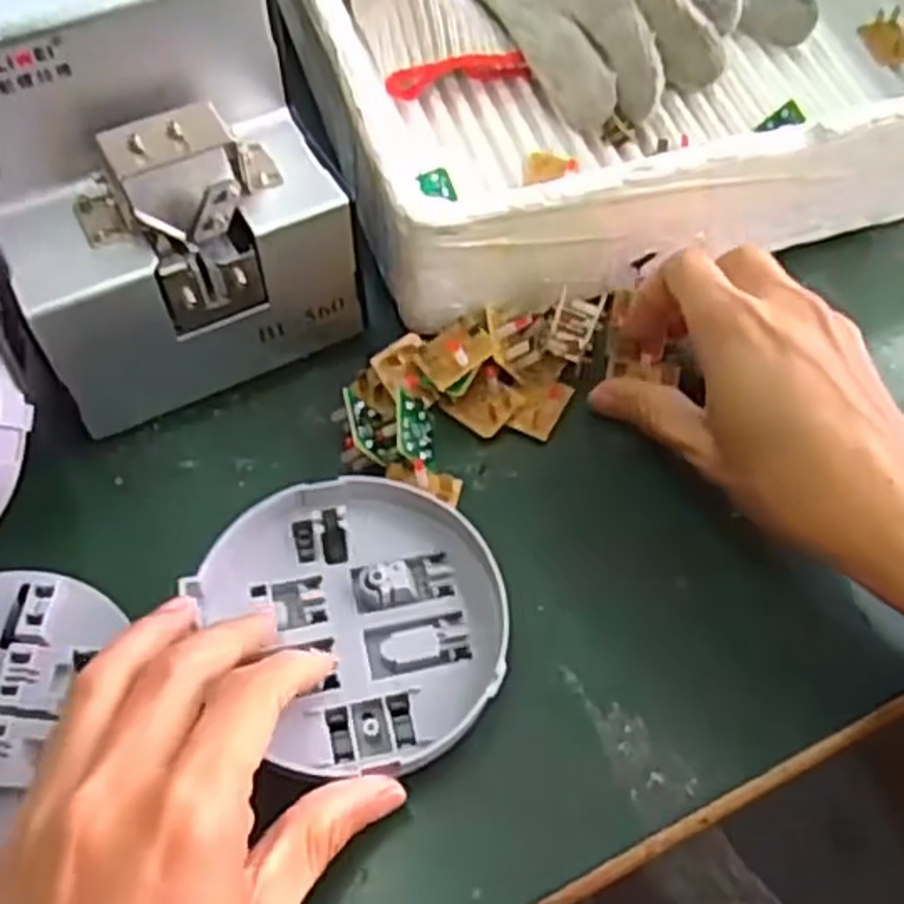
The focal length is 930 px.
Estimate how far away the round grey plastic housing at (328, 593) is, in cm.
31.6
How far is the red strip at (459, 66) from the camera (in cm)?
45.6
